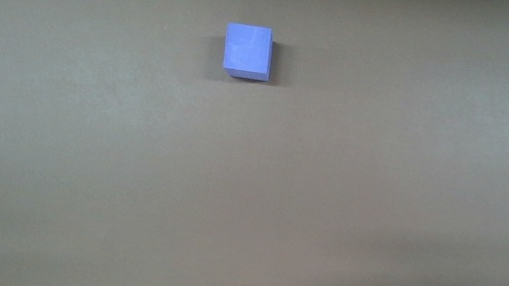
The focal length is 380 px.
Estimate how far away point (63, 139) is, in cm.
56.5
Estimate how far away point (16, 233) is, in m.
0.579
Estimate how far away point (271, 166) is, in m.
0.586
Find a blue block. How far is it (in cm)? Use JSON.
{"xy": [247, 42], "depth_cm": 50.5}
